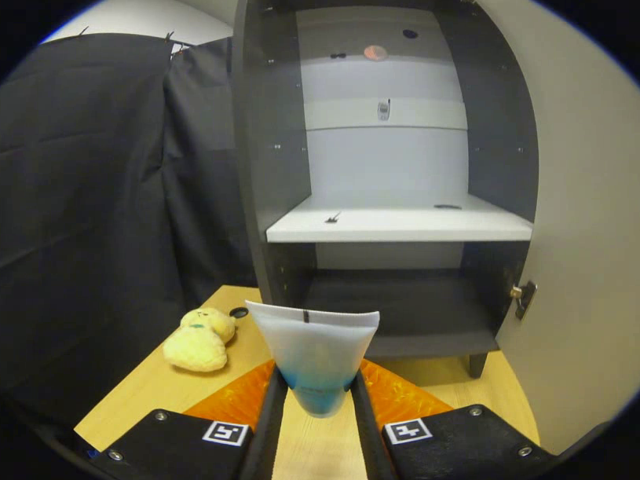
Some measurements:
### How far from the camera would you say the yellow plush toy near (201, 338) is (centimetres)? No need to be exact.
The yellow plush toy near (201, 338) has a depth from the camera of 41 centimetres.

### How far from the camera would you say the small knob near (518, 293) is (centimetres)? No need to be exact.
The small knob near (518, 293) has a depth from the camera of 25 centimetres.

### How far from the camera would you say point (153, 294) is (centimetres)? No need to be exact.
Point (153, 294) has a depth from the camera of 77 centimetres.

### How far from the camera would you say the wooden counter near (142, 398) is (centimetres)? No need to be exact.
The wooden counter near (142, 398) has a depth from the camera of 32 centimetres.

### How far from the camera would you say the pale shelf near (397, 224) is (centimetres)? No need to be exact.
The pale shelf near (397, 224) has a depth from the camera of 29 centimetres.

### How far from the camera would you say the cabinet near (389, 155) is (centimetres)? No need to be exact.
The cabinet near (389, 155) has a depth from the camera of 49 centimetres.

